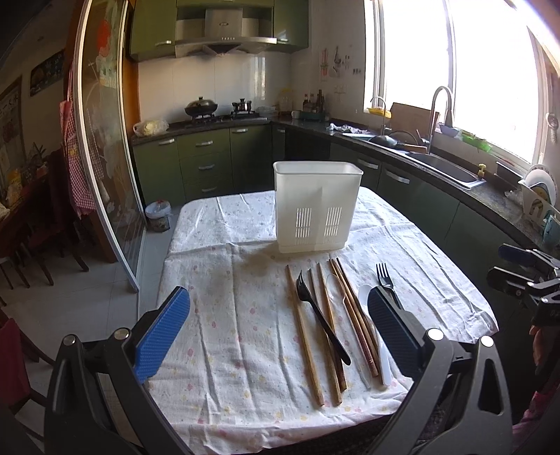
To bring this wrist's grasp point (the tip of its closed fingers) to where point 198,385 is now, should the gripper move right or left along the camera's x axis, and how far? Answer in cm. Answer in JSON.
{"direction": "left", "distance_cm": 9.5}

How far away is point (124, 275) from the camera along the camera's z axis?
1238 mm

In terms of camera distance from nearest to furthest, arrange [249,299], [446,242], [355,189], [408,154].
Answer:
[249,299] → [355,189] → [446,242] → [408,154]

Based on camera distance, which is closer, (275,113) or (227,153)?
(227,153)

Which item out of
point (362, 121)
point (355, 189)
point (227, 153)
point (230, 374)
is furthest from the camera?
point (227, 153)

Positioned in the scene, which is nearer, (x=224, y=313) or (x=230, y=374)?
(x=230, y=374)

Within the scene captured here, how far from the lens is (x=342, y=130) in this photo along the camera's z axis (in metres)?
1.277

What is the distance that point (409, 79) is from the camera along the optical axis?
1.088 m

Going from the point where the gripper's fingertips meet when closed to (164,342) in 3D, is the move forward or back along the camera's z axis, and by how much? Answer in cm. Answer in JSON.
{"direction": "back", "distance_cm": 5.3}

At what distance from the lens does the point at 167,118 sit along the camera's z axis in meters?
1.857

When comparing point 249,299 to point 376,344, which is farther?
point 249,299

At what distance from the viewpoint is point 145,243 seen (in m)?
1.557

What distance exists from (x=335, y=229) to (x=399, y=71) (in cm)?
165.7

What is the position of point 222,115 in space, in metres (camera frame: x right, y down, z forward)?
(-0.607, -1.250, 2.070)

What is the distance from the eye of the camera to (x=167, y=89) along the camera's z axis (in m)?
1.685

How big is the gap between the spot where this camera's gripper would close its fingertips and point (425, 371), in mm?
98

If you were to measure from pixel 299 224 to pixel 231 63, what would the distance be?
2.369 m

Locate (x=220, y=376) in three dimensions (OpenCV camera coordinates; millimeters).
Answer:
(-70, 177, 209)

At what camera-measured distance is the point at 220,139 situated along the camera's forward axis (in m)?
1.736

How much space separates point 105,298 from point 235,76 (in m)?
2.418

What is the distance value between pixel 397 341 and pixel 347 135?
1.260 meters

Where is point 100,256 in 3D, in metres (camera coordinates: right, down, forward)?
(-1.521, 0.231, 1.370)

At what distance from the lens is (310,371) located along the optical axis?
21.8 cm

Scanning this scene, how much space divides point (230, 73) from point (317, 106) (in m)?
1.046

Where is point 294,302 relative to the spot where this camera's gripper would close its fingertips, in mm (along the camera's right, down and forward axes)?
(24, 74, 178)

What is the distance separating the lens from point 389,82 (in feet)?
4.122

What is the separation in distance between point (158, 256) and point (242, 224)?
1.267 metres
